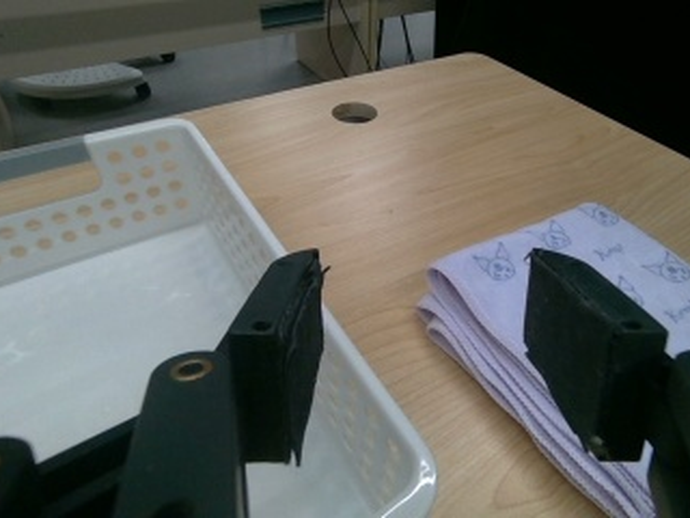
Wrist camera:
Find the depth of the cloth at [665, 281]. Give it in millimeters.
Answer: 290mm.
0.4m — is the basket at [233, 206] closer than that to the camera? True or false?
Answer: True.
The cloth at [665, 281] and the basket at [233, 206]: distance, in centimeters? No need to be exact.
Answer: 28cm.
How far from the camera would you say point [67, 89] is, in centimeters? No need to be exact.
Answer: 163cm.
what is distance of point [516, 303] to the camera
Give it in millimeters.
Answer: 275mm.
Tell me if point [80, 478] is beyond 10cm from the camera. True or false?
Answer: False.
